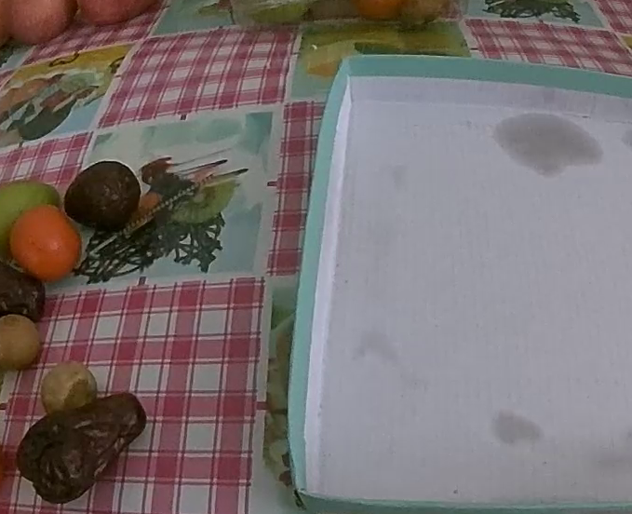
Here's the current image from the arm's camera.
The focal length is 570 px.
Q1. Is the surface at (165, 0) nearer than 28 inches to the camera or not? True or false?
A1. True.

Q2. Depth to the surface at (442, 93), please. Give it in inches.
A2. Around 12.0 inches.

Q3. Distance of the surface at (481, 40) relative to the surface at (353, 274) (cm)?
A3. Around 22.2 centimetres.

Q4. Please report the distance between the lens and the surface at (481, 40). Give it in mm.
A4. Around 367 millimetres.

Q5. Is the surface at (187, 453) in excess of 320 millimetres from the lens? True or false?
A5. False.

